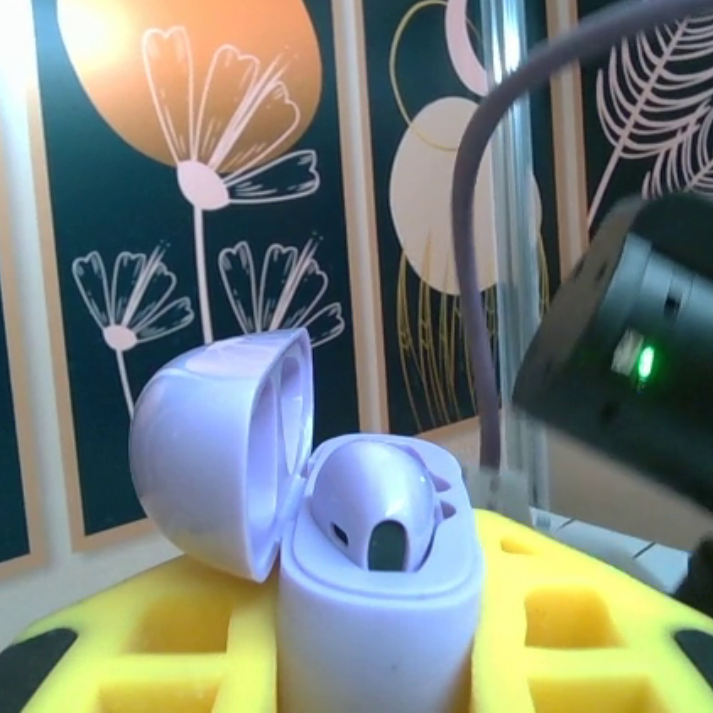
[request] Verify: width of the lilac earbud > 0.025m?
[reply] no
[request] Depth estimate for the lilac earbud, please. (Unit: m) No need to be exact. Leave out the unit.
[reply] 0.06
